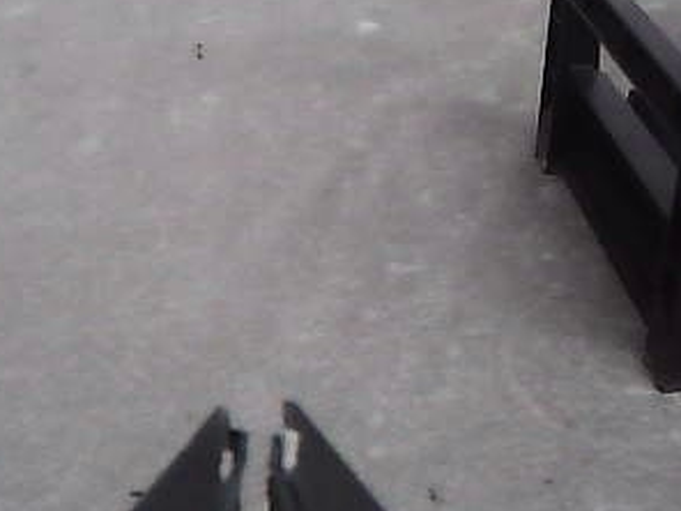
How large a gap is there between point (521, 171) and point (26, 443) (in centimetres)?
19.2

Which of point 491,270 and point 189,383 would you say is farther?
point 491,270

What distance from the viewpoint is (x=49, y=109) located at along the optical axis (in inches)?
16.37

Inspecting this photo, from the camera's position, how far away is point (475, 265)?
1.080 feet

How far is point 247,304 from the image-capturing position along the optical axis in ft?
1.040

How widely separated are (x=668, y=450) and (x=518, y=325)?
5.5 centimetres

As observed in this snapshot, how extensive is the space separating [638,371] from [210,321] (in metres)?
0.121

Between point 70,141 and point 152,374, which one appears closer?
point 152,374

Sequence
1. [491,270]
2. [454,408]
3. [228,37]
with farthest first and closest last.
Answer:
[228,37], [491,270], [454,408]

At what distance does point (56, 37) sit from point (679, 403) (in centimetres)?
31.8

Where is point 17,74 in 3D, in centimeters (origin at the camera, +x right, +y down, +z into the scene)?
(-14.1, -7.9, 44.2)

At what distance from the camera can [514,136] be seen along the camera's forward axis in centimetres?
38.9

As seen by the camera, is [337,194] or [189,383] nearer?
[189,383]

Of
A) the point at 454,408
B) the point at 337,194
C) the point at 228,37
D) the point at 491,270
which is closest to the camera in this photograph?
the point at 454,408

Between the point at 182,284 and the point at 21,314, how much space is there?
50 millimetres

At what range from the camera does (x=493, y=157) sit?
37.8 cm

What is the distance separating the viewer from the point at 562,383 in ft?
0.948

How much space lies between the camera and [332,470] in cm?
10.8

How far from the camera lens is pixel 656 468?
0.872 ft

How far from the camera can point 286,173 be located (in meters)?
0.373

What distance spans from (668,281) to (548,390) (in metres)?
0.042

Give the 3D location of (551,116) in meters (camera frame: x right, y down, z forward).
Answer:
(0.071, -0.048, 0.360)

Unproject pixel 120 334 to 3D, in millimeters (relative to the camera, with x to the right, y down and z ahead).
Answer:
(-65, 24, 307)
